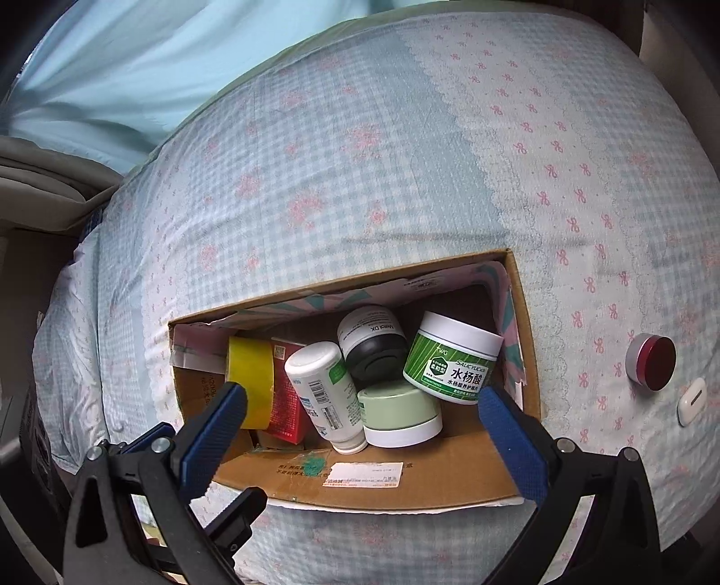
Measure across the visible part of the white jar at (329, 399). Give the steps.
Physical size ≈ 4.5 cm
Edge pixels: (305, 409), (355, 389)
Size in pixels = √((355 − 305)² + (409 − 389)²) = 54 px
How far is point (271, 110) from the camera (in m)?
0.33
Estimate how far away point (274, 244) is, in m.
0.31
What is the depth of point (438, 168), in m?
0.25
